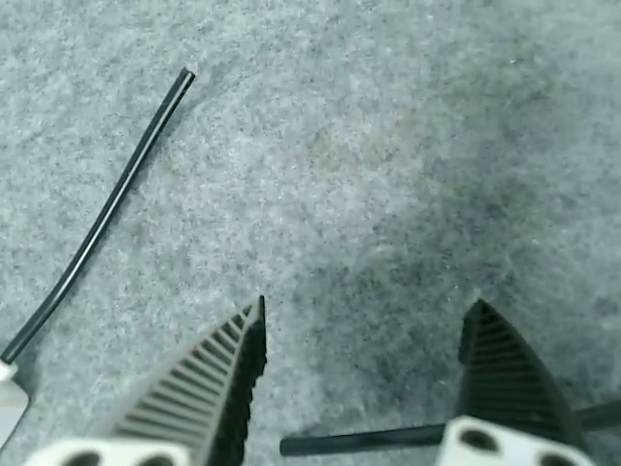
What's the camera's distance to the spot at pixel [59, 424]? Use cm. 16.7 centimeters.
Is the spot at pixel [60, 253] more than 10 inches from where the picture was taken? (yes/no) No.
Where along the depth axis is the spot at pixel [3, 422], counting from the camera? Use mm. 148 millimeters.
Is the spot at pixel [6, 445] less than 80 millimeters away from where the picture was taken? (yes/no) No.
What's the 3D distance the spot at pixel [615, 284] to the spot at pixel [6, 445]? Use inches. 8.6 inches.
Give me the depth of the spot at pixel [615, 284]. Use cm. 13.4 centimeters.
